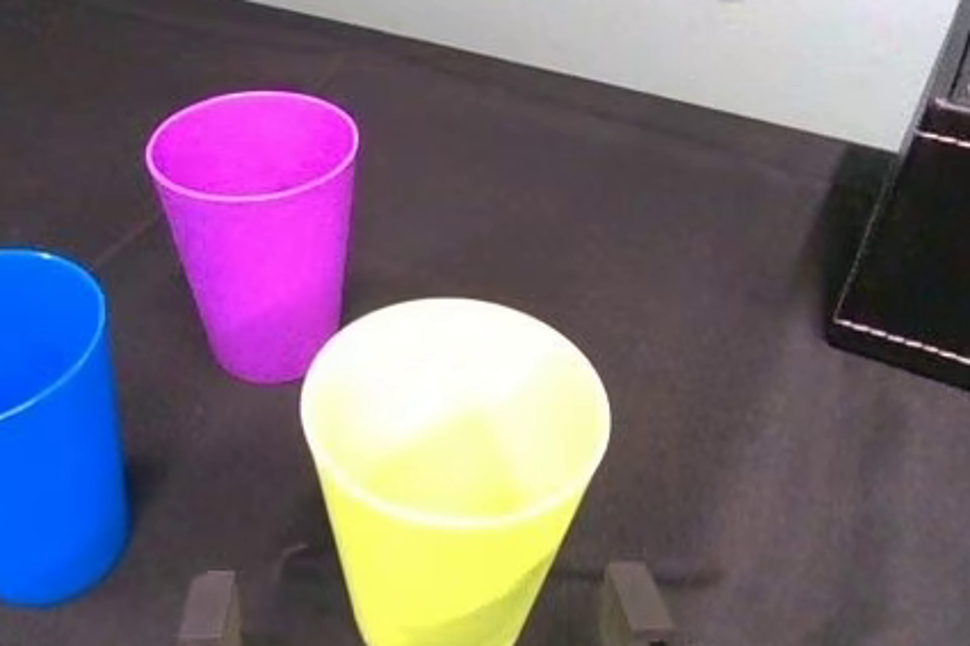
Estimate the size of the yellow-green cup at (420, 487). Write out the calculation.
Real span ≈ 8.3 cm
Edge pixels: (358, 622), (504, 309)
Span in pixels = √((504 - 358)² + (622 - 309)²) = 345 px
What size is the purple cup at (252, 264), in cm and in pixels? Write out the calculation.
Real span ≈ 9.5 cm
Edge pixels: (252, 92), (252, 380)
Span in pixels = 380 - 92 = 288 px
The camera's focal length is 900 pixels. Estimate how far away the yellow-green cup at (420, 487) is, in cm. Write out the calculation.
Distance from the camera = focal length · real span / span in pixels = 900 · 8.3 / 345 = 21.7 cm
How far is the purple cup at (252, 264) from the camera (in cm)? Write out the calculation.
Distance from the camera = focal length · real span / span in pixels = 900 · 9.5 / 288 = 29.7 cm
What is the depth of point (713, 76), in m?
0.69
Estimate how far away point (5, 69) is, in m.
0.49
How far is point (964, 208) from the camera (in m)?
0.27
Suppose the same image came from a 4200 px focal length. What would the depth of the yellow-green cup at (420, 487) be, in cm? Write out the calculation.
Distance from the camera = focal length · real span / span in pixels = 4200 · 8.3 / 345 = 101.0 cm
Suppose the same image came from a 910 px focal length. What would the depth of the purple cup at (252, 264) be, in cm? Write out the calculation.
Distance from the camera = focal length · real span / span in pixels = 910 · 9.5 / 288 = 30.0 cm
